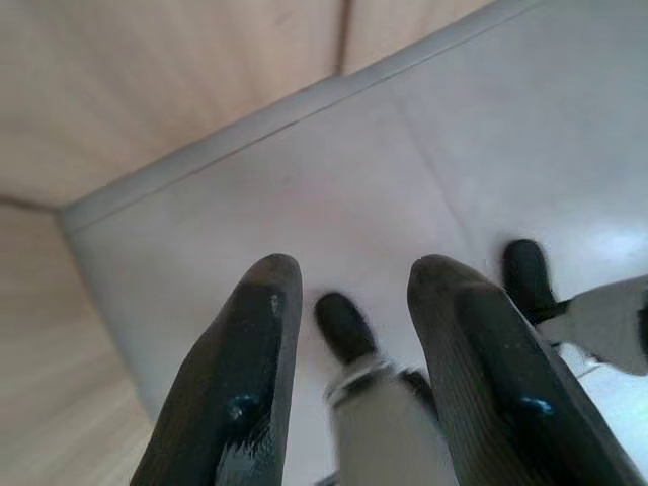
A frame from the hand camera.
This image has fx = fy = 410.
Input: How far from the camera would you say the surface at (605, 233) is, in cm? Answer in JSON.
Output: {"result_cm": 65.0}
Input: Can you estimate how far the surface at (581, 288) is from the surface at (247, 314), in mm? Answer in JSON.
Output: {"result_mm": 709}
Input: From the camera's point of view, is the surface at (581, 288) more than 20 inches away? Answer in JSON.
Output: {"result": true}
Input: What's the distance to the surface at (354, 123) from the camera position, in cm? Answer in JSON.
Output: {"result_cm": 64.6}
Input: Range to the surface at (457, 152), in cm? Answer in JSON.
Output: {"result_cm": 65.1}
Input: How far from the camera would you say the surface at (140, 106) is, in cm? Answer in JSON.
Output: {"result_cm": 42.2}
